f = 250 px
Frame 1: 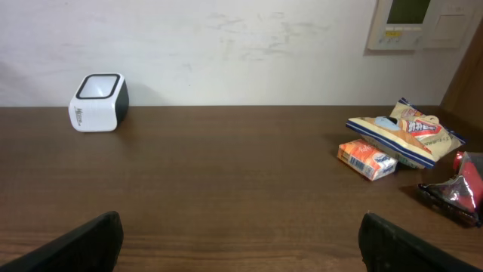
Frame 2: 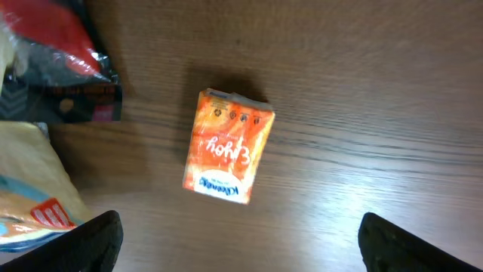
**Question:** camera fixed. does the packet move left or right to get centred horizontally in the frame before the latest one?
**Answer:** left

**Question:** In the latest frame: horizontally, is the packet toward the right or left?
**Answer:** left

